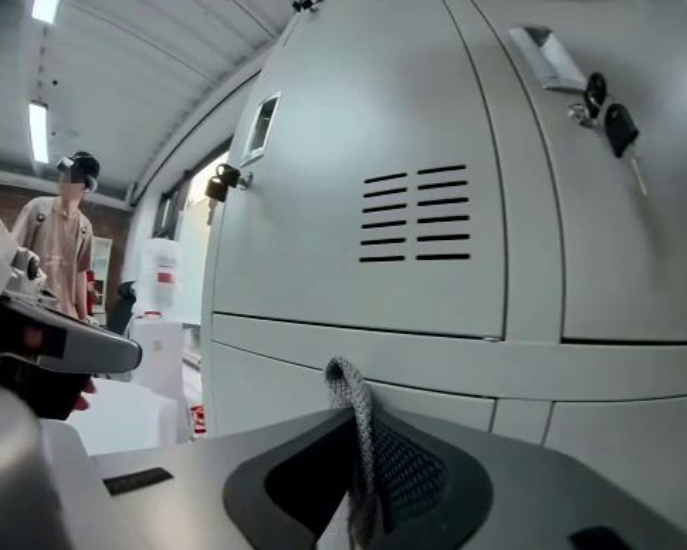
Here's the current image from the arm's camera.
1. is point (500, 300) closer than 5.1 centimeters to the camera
No.
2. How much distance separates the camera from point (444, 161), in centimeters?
11.9 centimeters.
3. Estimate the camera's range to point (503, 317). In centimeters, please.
9.0 centimeters.
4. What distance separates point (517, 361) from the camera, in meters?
0.082 meters.
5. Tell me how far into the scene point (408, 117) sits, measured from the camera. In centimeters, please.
13.8 centimeters.
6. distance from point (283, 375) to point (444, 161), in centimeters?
19.0 centimeters.
